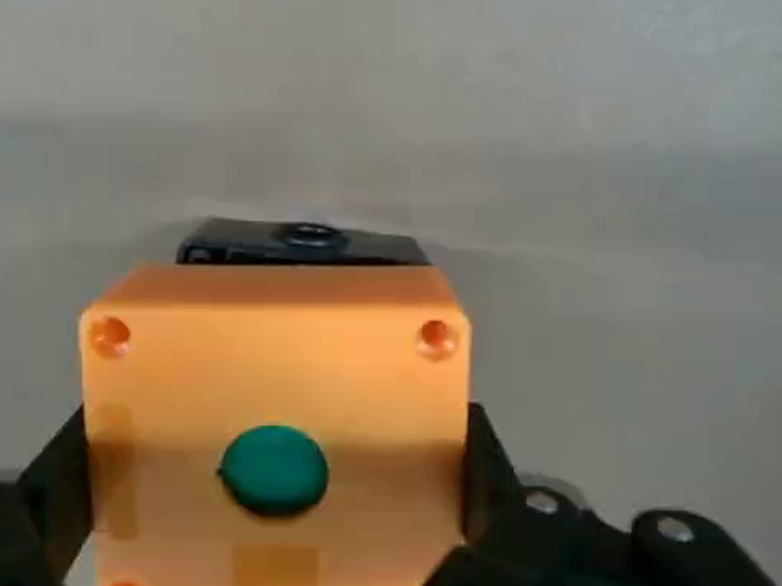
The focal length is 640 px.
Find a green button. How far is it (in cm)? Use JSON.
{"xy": [272, 470], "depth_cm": 12.4}
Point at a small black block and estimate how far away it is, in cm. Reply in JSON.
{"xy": [303, 243], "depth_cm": 18.4}
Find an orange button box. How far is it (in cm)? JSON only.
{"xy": [272, 359], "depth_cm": 12.2}
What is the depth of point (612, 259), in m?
0.200
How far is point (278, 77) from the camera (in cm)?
19.0
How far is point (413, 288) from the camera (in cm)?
13.5
